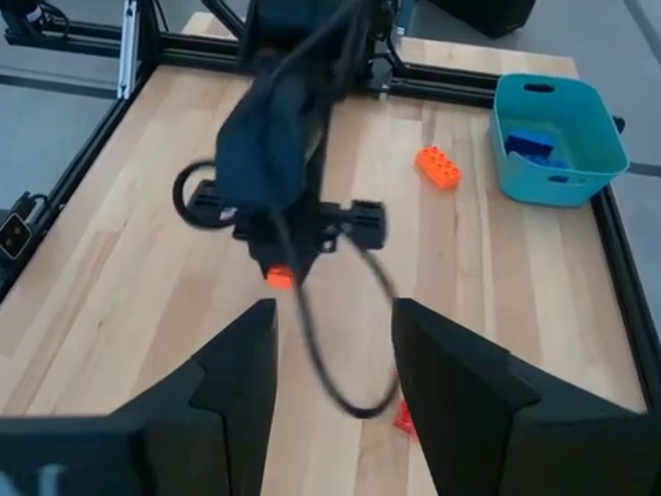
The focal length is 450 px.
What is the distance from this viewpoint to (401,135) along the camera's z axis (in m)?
0.713

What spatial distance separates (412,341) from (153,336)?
0.448 m

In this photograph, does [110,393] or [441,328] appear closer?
[441,328]

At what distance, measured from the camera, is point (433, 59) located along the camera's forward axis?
32.91 inches

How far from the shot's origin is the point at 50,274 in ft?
1.707

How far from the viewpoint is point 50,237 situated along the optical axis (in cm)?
55.2

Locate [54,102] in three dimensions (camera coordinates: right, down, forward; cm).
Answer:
(-132.6, -69.8, 203.8)

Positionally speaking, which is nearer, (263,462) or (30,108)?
(263,462)

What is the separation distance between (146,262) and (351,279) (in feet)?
0.836

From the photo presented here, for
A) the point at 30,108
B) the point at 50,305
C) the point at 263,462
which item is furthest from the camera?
the point at 30,108

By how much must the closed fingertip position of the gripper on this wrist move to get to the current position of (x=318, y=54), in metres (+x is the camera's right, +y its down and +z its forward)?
(-0.011, -0.152, 0.199)

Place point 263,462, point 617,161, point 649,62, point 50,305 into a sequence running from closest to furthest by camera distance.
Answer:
point 263,462
point 50,305
point 617,161
point 649,62

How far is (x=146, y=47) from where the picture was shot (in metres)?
0.743

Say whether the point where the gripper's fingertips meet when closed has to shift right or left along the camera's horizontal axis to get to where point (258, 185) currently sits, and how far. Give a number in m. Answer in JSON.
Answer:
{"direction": "left", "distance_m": 0.051}

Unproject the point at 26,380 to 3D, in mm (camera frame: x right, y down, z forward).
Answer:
(-319, 140, 446)

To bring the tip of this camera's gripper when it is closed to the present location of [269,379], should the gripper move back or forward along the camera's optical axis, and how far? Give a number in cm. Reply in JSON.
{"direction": "back", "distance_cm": 2.5}

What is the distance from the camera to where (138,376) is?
18.07 inches

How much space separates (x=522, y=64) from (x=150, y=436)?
0.959 metres

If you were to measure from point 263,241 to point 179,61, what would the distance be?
546mm

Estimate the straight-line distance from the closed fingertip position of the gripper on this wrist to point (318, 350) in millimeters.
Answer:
393

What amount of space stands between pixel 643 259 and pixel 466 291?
1455 millimetres

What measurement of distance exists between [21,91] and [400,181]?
225.6 centimetres

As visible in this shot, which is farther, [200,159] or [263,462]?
[200,159]

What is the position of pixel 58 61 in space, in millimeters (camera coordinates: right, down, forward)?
(-1438, -987, 2242)

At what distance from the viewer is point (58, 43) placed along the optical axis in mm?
788

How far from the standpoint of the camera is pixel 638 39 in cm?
259.9

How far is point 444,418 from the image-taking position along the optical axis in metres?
0.085
